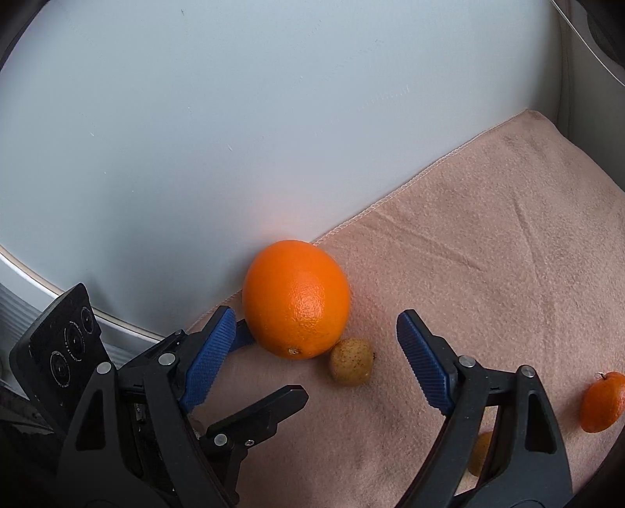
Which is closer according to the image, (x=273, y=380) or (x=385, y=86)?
(x=385, y=86)

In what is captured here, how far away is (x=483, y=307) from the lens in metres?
0.114

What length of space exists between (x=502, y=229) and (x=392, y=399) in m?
0.131

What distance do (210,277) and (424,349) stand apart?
152 millimetres

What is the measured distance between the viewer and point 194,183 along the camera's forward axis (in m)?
0.115

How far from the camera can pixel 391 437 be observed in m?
0.099

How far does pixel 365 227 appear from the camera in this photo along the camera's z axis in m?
0.172

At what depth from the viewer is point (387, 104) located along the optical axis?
0.398ft

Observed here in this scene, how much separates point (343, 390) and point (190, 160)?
0.506ft

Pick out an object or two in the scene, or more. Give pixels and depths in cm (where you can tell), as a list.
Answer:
- tangerine [602,403]
- large orange [296,299]: 11.5 cm
- white wall [273,137]: 11.5 cm
- small brown fruit [350,360]: 11.6 cm

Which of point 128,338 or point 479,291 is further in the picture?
point 128,338

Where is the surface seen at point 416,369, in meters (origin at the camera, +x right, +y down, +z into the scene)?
(0.042, 0.050, 0.083)

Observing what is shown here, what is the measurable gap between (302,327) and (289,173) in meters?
0.085

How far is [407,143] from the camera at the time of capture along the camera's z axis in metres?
0.147

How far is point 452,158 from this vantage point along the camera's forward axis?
165mm

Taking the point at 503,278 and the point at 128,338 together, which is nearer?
the point at 503,278

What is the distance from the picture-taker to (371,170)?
0.508 feet

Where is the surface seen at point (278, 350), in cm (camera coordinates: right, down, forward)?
(-1.9, 5.5, 11.8)
